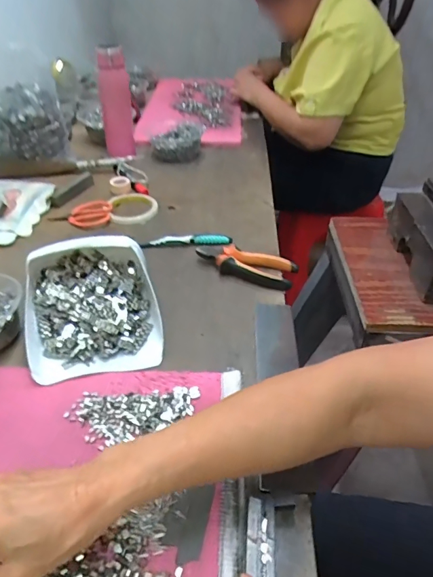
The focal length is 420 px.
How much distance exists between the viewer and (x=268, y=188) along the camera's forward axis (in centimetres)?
82.8

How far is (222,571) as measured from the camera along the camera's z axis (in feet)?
1.069

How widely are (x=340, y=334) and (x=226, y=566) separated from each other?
110.0cm

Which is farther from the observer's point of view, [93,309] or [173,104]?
[173,104]

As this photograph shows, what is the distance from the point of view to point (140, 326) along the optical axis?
0.526 m

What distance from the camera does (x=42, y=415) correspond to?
0.430 m

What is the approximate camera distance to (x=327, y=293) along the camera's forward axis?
3.076 ft

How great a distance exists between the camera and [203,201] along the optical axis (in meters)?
0.800

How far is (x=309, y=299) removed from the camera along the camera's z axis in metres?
0.946

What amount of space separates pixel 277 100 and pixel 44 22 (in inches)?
39.39

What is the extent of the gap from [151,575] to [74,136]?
3.279 feet

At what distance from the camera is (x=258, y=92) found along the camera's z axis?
1.196m

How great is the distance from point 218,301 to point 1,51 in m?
0.671

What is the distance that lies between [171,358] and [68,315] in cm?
13.1

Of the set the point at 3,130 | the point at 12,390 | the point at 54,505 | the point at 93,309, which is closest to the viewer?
the point at 54,505

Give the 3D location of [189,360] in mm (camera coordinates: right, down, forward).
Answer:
(-33, 86, 502)

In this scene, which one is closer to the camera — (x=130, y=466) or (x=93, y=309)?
(x=130, y=466)

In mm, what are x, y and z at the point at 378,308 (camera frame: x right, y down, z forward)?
(239, 30, 624)

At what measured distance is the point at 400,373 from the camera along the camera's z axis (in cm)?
30.4

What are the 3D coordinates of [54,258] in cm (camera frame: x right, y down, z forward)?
(-20.7, -3.8, 54.1)

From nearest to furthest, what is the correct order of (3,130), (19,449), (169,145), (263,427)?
(263,427) < (19,449) < (3,130) < (169,145)

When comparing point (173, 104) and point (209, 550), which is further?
point (173, 104)

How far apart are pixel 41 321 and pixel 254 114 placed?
3.168 feet
